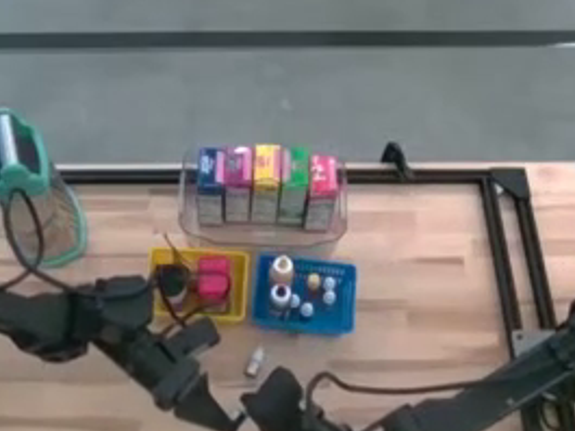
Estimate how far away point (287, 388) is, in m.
0.704
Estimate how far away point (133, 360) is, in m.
0.799
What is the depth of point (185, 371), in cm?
72.9
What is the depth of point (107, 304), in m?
0.740
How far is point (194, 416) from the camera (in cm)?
77.5
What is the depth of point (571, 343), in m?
0.623
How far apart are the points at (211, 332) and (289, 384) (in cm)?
13.8
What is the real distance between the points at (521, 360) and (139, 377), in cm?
40.8
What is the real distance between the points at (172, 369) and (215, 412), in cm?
8.9
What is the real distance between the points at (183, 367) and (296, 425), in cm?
13.7
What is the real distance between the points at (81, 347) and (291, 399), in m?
0.241
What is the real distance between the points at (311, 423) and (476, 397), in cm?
17.8
